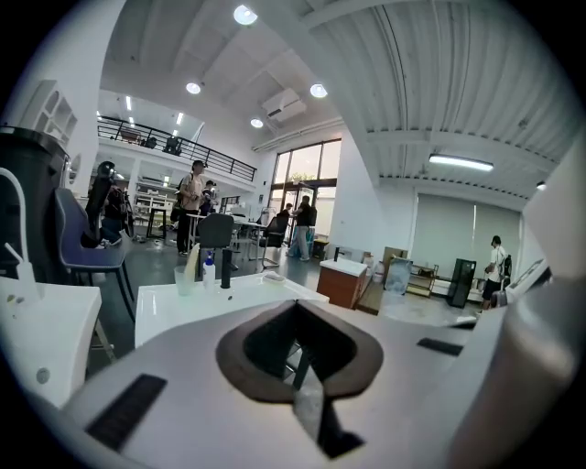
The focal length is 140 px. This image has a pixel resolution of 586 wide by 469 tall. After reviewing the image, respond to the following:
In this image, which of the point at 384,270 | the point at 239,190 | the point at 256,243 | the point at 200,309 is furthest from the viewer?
the point at 239,190

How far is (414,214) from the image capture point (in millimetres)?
2713

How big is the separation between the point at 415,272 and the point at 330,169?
4016mm

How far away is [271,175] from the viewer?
5703 mm

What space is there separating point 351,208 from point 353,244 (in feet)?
3.306

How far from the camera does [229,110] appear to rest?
4.297m

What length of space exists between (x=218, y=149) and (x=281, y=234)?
200.87 inches

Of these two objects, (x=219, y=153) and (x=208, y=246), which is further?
(x=219, y=153)

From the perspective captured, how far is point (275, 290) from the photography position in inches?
24.27

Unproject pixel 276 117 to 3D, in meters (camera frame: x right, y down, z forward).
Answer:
(-0.569, -4.234, 4.160)

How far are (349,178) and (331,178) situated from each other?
0.722 meters

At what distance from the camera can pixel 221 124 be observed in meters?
4.429

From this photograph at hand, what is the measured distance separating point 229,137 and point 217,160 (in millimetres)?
1194

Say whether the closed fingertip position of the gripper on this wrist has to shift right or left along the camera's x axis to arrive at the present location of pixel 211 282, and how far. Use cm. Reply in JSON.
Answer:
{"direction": "left", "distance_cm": 31.3}

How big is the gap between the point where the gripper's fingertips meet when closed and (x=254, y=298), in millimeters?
481

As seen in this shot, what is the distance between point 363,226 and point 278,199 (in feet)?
11.405

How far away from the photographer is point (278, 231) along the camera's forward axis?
2.476 meters

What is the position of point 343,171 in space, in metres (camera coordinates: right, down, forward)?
(1.554, -1.887, 3.861)

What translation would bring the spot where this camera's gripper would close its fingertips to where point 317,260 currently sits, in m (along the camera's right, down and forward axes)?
(0.640, 0.656, 3.462)

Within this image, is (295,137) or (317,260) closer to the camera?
(317,260)

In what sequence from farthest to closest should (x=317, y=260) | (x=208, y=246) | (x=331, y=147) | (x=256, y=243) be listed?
(x=331, y=147) > (x=317, y=260) > (x=256, y=243) > (x=208, y=246)

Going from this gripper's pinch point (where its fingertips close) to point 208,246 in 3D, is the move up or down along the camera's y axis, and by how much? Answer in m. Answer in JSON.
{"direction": "down", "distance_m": 0.094}

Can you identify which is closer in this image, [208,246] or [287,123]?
[208,246]

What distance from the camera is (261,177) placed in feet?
19.694

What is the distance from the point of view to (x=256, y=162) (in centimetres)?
622.3

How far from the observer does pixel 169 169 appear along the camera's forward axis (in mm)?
3724

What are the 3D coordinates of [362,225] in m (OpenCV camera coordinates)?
(1.876, -0.215, 3.505)
